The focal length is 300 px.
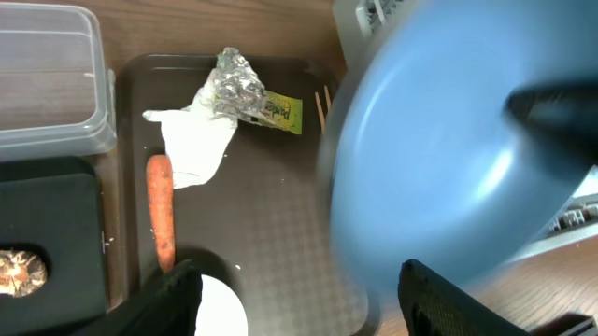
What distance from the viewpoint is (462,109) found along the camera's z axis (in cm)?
21.6

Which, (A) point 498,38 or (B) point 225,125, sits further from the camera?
(B) point 225,125

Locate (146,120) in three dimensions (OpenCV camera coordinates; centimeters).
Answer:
(-19.5, -6.0, 38.0)

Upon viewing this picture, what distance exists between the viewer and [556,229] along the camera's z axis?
513mm

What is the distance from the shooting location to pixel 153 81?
395mm

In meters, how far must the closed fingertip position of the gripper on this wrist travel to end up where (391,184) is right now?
0.136

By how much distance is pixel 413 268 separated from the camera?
0.283 feet

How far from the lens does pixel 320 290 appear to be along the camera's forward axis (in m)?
0.390

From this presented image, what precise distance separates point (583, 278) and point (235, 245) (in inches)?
23.95

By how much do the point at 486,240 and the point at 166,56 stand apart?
413 millimetres

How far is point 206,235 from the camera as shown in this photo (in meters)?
0.366

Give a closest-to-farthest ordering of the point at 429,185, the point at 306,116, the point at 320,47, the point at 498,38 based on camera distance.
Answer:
the point at 498,38 < the point at 429,185 < the point at 306,116 < the point at 320,47

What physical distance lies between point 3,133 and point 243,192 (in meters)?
0.233

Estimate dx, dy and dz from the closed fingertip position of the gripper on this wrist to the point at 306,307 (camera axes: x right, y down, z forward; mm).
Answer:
(7, 141, 285)

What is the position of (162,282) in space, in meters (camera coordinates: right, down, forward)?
(-0.035, 0.029, 0.075)

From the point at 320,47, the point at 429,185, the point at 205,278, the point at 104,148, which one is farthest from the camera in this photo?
the point at 320,47

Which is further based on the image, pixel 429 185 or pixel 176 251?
pixel 176 251

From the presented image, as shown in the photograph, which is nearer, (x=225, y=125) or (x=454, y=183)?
(x=454, y=183)

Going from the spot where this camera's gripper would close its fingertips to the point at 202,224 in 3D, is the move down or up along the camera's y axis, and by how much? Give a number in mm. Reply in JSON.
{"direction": "down", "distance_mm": 34}

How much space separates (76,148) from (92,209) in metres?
0.070

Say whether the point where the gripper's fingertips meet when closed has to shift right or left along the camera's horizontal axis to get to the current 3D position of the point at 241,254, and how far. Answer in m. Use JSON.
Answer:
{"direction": "left", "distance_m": 0.073}

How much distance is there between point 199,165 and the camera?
377 millimetres

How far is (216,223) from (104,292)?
0.135 m

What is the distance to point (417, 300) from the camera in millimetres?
82

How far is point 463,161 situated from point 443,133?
3.6 centimetres

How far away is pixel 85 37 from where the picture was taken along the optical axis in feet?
1.056

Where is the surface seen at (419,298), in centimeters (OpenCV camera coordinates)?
(3.2, 3.5, 8.1)
